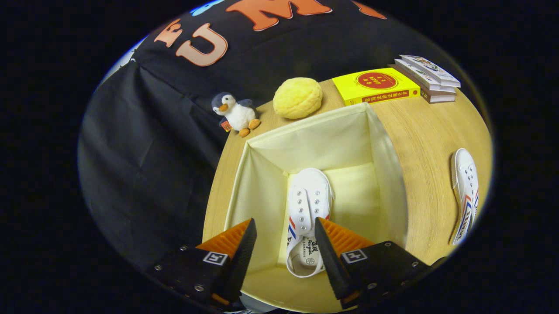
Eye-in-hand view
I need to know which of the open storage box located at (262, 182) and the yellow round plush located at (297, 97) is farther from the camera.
the yellow round plush
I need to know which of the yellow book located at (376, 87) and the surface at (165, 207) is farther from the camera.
the surface at (165, 207)
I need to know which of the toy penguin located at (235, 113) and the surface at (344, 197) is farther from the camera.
the toy penguin located at (235, 113)
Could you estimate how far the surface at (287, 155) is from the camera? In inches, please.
9.7 inches
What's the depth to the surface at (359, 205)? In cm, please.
21.6 centimetres
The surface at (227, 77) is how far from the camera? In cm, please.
63.6 centimetres
